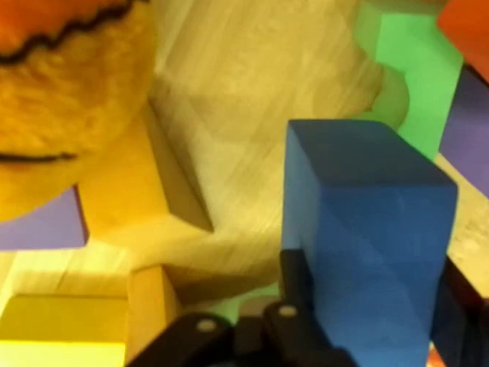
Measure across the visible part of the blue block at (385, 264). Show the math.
Physical span: about 4.6 cm
Opposite edges: (282, 260), (443, 267)
Span in the image = sqrt((443 - 282)^2 + (267 - 260)^2) = 161 px
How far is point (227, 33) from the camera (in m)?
0.23
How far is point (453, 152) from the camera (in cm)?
24.6
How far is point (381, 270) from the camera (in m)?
0.14
